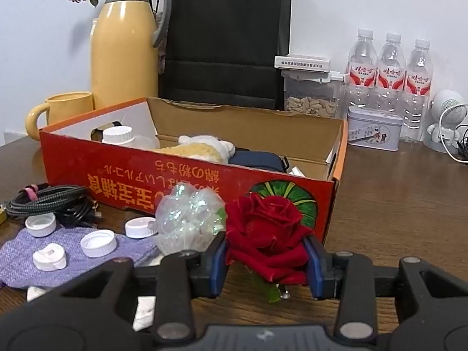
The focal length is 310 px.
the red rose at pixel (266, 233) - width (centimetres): 3.3
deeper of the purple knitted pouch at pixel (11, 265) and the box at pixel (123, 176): box
